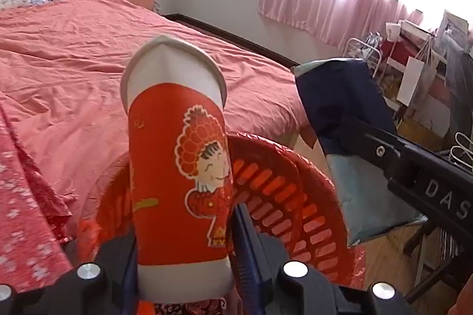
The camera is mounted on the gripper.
With x counting up from the image's left edge, would assigning the wrapper's x to the red-and-white paper cup by mistake give an x that is too small or too large?
Too large.
Does the wrapper fall short of being as close to the camera as the red-and-white paper cup?
Yes.
Does the wrapper miss out on being the more distant of it and the red-and-white paper cup from the lens?
No.
Were the wrapper and the red-and-white paper cup swapped, would the camera then see the red-and-white paper cup to the right or left of the wrapper?
Right.
